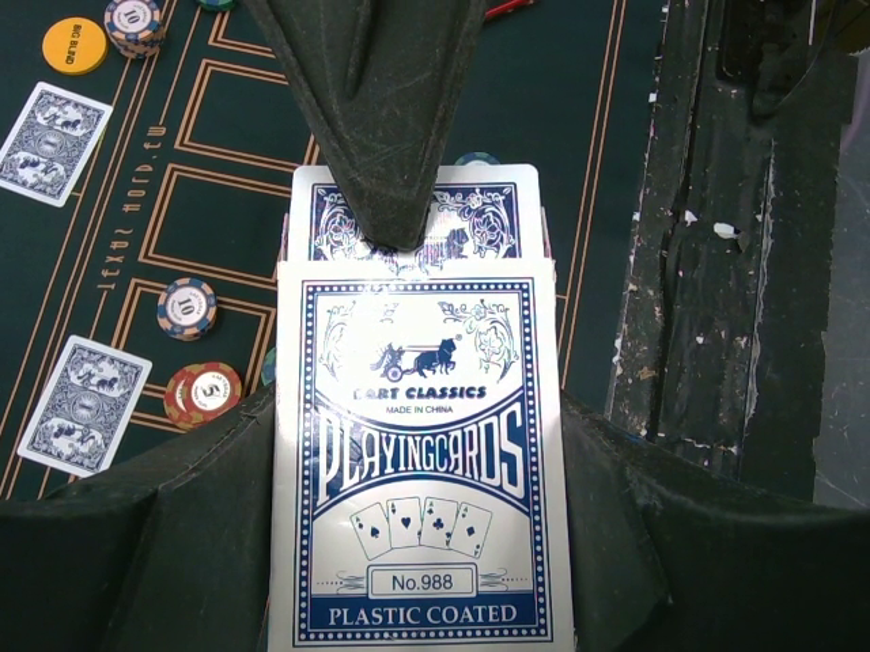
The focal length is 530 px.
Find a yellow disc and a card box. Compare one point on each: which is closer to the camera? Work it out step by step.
Yellow disc: pixel (74, 45), depth ≈ 40.9 cm
Card box: pixel (422, 516), depth ≈ 11.3 cm
Depths: 11.3 < 40.9
Closer: card box
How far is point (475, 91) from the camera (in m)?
0.42
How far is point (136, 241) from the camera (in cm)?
38.8
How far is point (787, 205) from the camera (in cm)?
41.8
